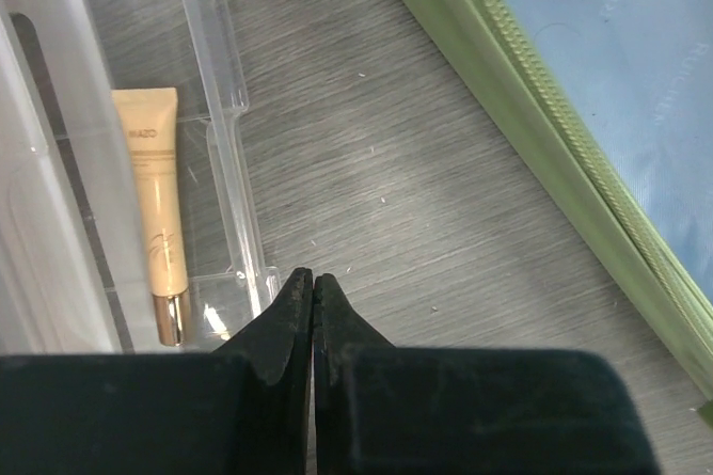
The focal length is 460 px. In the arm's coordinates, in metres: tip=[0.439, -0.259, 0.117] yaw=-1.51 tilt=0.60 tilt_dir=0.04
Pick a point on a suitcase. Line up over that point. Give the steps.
Suitcase: at (606, 57)
Spot straight below the gripper: (311, 208)
Offset right in the image ≈ 0.137 m
Offset up in the image ≈ 0.075 m
Image right, in the arm's axes = (cos(yaw), sin(yaw)) = (cos(-1.51), sin(-1.51)) = (0.061, -0.998)
Image up, in the arm's axes = (-sin(yaw), cos(yaw)) = (0.998, 0.061)
Move = offset right * image right + offset up * image up = 0.137 * (0.061, -0.998) + 0.075 * (0.998, 0.061) = (0.083, -0.132) m
Target = tip + move = (0.439, -0.259) + (0.083, -0.132) = (0.522, -0.391) m
Distance to move = sqrt(0.083^2 + (-0.132)^2) = 0.156 m
Lined up before the move (within 0.02 m)? 0.156 >= 0.02, so no
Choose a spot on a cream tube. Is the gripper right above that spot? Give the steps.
Cream tube: at (147, 107)
Spot straight below the gripper: (311, 208)
Offset right in the image ≈ -0.073 m
Offset up in the image ≈ 0.053 m
Image right, in the arm's axes = (cos(yaw), sin(yaw)) = (cos(-1.51), sin(-1.51)) = (0.061, -0.998)
Image up, in the arm's axes = (-sin(yaw), cos(yaw)) = (0.998, 0.061)
Move = offset right * image right + offset up * image up = -0.073 * (0.061, -0.998) + 0.053 * (0.998, 0.061) = (0.048, 0.076) m
Target = tip + move = (0.439, -0.259) + (0.048, 0.076) = (0.487, -0.183) m
Distance to move = sqrt(0.048^2 + 0.076^2) = 0.090 m
Lined up (within 0.02 m)? 0.090 >= 0.02, so no
